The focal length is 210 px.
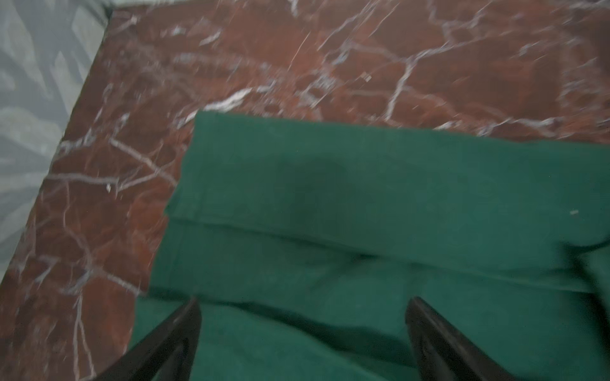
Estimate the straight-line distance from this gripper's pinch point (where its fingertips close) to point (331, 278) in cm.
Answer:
10.3

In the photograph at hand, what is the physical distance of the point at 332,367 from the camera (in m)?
0.172

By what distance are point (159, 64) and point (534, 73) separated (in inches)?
17.63

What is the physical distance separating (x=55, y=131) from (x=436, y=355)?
0.527 m

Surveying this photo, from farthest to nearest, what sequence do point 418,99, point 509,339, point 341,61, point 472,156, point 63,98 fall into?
point 63,98
point 341,61
point 418,99
point 472,156
point 509,339

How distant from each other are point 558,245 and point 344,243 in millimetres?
171

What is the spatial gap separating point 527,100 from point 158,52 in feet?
1.481

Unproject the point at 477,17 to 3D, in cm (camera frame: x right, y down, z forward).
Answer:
(20.1, -18.7, 24.9)

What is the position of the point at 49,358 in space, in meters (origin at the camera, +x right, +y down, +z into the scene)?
(-0.244, 0.152, 0.206)

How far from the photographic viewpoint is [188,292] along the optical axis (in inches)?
8.06

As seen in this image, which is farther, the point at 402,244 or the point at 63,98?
the point at 63,98

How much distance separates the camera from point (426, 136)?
0.216 metres

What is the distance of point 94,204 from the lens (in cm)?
24.8

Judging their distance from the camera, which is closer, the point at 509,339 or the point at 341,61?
the point at 509,339

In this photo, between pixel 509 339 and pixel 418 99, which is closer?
pixel 509 339

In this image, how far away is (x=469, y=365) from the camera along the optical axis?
0.197 ft

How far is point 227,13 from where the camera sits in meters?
0.310

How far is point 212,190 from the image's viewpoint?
232 millimetres

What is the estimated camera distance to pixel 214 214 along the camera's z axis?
0.735ft

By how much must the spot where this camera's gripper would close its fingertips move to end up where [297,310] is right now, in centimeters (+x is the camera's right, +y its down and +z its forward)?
(-0.5, 4.9, 9.3)

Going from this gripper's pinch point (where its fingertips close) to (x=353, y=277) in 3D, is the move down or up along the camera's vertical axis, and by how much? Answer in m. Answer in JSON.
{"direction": "down", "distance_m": 0.021}

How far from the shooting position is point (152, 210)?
9.26 inches

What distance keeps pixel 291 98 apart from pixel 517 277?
26.1cm

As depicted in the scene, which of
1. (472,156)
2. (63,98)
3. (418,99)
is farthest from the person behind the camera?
(63,98)

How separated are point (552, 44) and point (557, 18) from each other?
3.5 cm

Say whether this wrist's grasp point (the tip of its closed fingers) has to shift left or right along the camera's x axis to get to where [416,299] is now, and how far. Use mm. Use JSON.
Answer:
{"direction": "right", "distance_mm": 48}

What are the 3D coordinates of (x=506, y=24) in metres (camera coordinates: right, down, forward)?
(0.228, -0.173, 0.241)
